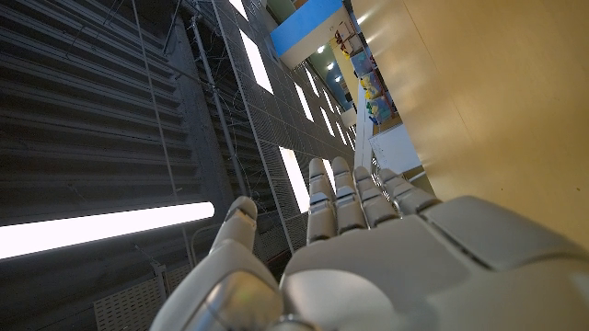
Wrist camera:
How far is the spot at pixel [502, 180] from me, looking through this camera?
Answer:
That's 381mm.
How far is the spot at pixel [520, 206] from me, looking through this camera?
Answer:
That's 358mm.
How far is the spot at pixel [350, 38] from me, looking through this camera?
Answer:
That's 4993mm.
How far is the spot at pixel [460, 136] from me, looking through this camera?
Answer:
That's 482mm.
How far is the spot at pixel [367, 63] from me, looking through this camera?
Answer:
That's 4641mm.
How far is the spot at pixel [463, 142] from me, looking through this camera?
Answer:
That's 481mm.
